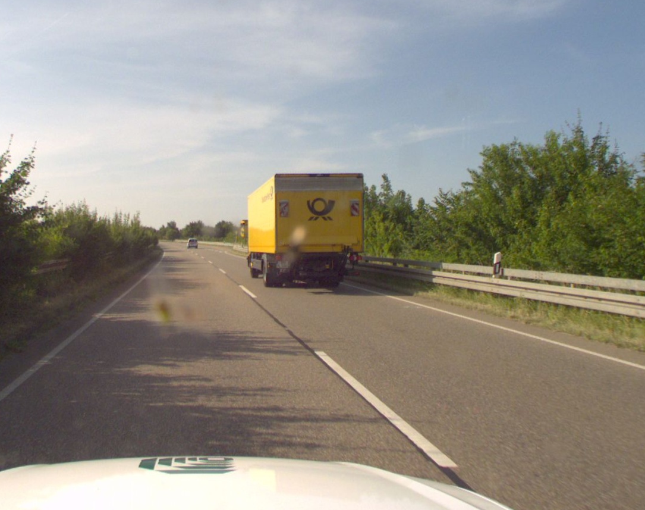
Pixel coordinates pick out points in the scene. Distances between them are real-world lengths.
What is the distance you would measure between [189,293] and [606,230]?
34.7 ft

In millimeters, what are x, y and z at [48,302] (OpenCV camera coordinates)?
(-6004, 1056, 11682)

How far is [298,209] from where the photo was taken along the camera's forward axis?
15688mm

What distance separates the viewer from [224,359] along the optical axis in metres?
7.39

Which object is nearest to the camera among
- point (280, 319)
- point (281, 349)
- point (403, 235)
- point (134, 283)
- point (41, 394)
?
point (41, 394)

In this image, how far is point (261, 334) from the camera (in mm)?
9473

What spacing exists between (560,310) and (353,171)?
252 inches

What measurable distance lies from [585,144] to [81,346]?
20503mm

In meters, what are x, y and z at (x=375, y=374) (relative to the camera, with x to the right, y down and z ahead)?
(0.52, 1.34, 6.96)

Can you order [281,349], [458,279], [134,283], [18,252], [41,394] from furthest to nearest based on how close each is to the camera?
[134,283] > [458,279] > [18,252] > [281,349] > [41,394]

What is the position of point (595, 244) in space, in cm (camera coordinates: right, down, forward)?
(616, -28, 1576)

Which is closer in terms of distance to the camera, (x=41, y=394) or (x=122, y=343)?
(x=41, y=394)

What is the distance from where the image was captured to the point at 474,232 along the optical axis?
21.7 metres

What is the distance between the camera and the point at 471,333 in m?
10.3

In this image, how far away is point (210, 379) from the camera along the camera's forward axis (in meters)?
6.25

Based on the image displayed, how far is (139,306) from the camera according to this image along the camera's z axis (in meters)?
13.1

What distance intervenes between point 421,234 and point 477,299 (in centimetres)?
1653

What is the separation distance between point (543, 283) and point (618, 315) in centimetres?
205

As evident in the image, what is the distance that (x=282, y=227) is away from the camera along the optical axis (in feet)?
51.6

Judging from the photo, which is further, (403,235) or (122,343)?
(403,235)

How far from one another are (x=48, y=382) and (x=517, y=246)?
1669 cm

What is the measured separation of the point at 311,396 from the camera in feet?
19.2

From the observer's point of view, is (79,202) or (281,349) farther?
(79,202)
